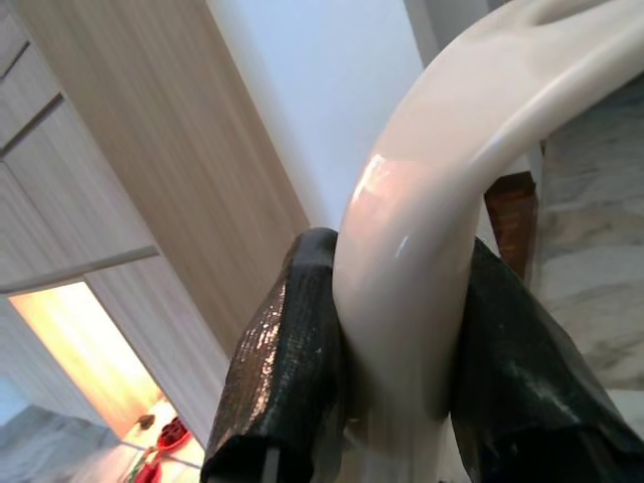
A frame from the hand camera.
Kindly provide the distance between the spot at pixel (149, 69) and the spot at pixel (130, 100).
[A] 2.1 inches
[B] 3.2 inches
[B]
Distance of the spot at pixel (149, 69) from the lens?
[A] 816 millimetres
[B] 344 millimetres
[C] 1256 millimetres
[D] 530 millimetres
[A]
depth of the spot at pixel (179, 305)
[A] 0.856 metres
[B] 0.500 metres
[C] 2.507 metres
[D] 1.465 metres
[A]
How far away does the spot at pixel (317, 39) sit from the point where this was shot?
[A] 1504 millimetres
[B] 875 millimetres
[B]
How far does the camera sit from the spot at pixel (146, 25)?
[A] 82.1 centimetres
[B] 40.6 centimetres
[A]
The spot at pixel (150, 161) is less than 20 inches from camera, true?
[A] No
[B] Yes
[A]
